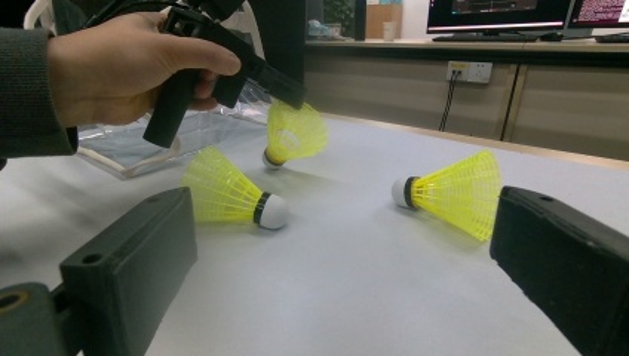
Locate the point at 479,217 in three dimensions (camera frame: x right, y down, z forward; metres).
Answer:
(0.119, 0.029, 0.231)

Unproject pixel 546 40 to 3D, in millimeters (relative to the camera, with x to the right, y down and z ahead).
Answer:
(923, -542, 1269)

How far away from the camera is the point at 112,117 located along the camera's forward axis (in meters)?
0.248

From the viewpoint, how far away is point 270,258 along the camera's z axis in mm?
223

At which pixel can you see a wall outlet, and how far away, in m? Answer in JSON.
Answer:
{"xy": [471, 71], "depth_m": 1.309}

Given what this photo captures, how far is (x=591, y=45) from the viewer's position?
41.97 inches

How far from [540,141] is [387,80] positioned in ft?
2.258

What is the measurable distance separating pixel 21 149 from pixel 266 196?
6.46 inches

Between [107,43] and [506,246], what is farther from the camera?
[107,43]

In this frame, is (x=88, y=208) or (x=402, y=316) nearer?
(x=402, y=316)

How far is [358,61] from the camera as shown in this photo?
5.244 feet

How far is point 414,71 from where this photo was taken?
1.454 m

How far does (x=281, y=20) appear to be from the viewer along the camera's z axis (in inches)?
51.96

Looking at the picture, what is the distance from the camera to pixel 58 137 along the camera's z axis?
0.706 ft

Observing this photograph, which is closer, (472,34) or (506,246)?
(506,246)

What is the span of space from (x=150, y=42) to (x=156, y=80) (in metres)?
0.026

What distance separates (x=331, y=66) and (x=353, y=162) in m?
1.436

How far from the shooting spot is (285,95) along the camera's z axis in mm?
302
